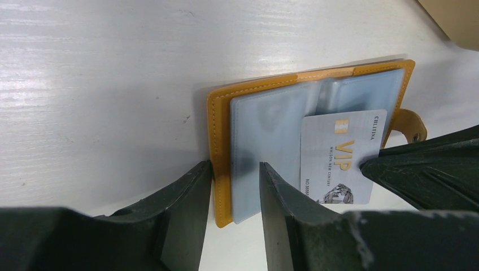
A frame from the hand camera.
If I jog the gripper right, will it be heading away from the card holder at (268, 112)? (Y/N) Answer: N
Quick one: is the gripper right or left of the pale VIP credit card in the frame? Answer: Left
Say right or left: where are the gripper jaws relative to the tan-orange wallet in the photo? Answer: Left
